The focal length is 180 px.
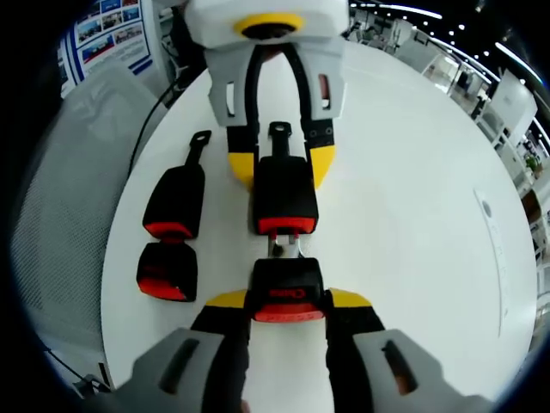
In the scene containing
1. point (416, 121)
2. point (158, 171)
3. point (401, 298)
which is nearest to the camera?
point (401, 298)

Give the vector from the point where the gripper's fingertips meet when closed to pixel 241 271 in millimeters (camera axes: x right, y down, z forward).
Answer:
(-35, -13, 16)

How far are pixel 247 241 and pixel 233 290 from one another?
44 mm

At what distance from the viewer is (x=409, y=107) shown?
306mm

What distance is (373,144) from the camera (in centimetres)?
21.8

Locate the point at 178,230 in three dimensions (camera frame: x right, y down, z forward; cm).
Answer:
(-8.6, 1.6, 13.6)

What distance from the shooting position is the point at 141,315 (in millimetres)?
114

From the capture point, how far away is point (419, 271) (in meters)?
0.14

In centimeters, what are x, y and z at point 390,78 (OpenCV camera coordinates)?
(37.7, -45.3, 41.1)

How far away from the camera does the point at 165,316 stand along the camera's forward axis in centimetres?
11.7

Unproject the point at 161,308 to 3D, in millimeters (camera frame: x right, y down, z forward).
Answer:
(-107, 87, 120)

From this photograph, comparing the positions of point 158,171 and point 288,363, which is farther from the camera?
point 158,171

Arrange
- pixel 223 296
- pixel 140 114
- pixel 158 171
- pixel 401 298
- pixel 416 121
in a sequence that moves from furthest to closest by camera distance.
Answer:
pixel 416 121, pixel 140 114, pixel 158 171, pixel 401 298, pixel 223 296

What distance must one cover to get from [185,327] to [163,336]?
0.03 meters

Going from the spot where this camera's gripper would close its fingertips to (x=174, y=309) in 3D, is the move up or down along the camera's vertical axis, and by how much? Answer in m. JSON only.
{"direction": "down", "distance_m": 0.023}

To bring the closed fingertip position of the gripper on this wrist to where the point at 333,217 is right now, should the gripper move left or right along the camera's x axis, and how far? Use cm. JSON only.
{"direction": "right", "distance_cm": 4.5}

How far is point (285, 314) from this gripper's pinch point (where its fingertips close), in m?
0.02

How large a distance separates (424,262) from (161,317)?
26.0cm

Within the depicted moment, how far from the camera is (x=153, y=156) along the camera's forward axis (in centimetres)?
20.7

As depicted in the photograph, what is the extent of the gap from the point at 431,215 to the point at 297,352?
210 mm

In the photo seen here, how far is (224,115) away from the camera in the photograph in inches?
4.57

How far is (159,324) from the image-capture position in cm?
11.3

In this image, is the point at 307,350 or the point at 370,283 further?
the point at 370,283

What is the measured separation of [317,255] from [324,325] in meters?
0.06

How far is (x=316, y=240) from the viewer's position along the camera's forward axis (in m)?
0.15

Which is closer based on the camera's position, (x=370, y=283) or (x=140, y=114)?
(x=370, y=283)

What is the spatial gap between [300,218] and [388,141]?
20.6 cm
